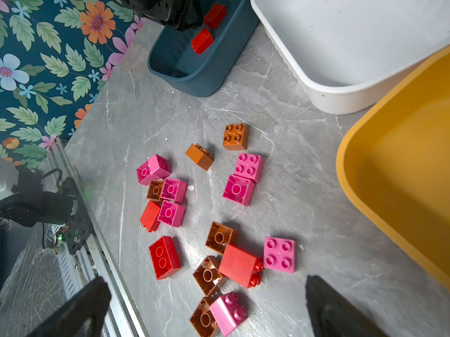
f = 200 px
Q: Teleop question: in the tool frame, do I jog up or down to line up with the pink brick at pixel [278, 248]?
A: Down
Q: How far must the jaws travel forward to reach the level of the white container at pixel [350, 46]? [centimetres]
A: ~24.5 centimeters
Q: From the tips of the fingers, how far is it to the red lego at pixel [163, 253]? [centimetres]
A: ~21.7 centimeters
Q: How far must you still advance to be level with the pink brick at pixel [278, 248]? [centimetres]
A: ~10.2 centimeters
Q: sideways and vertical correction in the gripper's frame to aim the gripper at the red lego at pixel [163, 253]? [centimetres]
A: Left 5.9 centimeters; down 14.2 centimeters
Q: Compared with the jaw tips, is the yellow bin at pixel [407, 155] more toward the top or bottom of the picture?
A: Top
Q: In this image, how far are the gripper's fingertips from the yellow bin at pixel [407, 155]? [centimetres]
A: ~23.9 centimeters
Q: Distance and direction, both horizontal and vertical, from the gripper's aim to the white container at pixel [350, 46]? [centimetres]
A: Right 19.1 centimeters; up 11.0 centimeters
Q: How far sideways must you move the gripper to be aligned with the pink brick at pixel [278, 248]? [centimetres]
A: Right 8.2 centimeters
